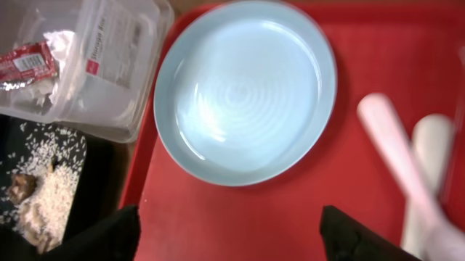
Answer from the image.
Question: Measured only along the gripper's pointing direction, how far away from the fingertips is the red packet near (26, 61)? (Unit: cm)
Answer: 25.4 cm

Question: L/R offset to the red packet near (26, 61) from the tips? (Unit: cm)
Answer: left 27.9 cm

